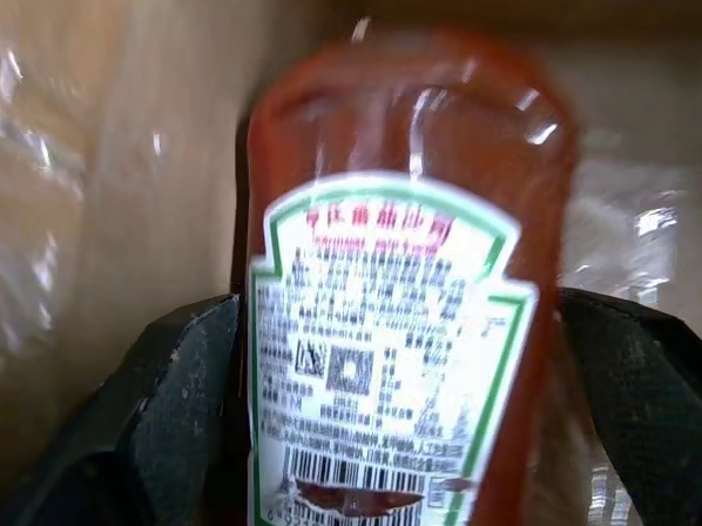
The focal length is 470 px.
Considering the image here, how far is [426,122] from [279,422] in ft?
0.19

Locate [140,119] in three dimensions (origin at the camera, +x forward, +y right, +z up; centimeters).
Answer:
(8.5, -3.9, 2.6)

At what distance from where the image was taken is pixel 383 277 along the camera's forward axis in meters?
0.08

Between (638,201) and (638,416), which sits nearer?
(638,416)

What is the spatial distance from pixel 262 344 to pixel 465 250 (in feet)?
0.13

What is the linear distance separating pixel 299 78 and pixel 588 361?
70mm

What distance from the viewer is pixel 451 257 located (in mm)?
77

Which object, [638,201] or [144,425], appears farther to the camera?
[638,201]

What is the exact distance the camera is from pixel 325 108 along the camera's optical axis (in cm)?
8.2

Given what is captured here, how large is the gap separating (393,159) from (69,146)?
0.05 metres

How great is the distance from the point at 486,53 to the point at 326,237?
41 millimetres

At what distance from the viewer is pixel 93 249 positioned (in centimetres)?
7.9

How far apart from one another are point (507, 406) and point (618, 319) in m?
0.02

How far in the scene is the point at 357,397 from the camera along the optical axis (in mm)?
78

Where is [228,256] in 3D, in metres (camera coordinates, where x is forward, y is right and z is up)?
(0.102, -0.027, 0.001)

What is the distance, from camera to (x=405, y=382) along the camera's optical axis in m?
0.08

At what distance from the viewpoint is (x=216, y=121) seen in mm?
98

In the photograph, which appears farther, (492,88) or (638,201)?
(638,201)

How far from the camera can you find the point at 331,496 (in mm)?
82

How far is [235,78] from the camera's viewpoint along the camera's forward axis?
0.325ft

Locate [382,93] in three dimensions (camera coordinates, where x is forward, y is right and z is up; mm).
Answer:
(81, 5, 30)
